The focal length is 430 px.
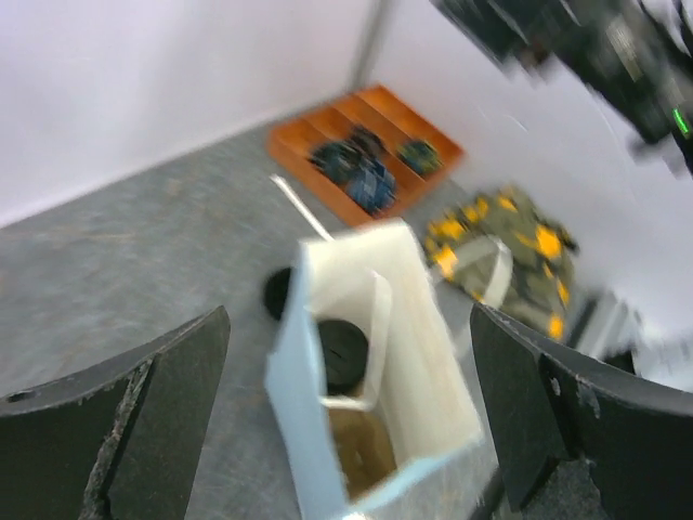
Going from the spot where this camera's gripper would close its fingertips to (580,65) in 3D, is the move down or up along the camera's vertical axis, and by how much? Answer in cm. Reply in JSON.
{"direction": "up", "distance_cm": 16.5}

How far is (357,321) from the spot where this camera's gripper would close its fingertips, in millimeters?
381

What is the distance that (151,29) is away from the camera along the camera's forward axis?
551mm

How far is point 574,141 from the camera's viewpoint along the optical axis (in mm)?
786

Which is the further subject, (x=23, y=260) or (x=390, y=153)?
(x=390, y=153)

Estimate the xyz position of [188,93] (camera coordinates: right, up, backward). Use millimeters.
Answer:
(-260, 267, -670)

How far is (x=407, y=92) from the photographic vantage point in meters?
0.955

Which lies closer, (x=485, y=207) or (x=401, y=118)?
(x=485, y=207)

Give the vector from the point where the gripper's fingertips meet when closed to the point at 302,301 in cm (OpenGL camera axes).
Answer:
(-4.0, -1.5, -20.6)

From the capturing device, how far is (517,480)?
0.108m

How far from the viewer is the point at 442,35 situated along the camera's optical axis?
0.842m

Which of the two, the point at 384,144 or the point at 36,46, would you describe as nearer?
the point at 36,46

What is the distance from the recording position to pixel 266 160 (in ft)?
2.598

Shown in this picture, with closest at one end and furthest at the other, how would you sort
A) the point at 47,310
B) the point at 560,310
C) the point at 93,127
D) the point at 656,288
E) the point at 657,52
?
the point at 657,52 → the point at 47,310 → the point at 93,127 → the point at 560,310 → the point at 656,288

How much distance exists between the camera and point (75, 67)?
1.679 feet

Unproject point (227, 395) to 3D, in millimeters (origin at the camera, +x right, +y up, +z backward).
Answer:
(-158, -170, -535)

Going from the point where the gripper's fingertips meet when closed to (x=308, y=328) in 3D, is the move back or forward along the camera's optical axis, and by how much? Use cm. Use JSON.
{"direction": "forward", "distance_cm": 18.5}

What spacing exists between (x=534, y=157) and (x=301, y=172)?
0.467 metres

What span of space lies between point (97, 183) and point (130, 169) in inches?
2.18

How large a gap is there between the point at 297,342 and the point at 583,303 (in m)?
0.700

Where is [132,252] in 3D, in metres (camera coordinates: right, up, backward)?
(-0.315, 0.012, -0.604)

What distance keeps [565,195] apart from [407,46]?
0.454 metres

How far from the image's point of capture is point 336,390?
45.0cm

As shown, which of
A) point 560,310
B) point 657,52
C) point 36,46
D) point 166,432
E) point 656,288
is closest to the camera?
point 166,432

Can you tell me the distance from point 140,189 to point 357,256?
1.442 feet

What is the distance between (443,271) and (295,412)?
1.375 ft

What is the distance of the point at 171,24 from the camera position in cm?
56.8
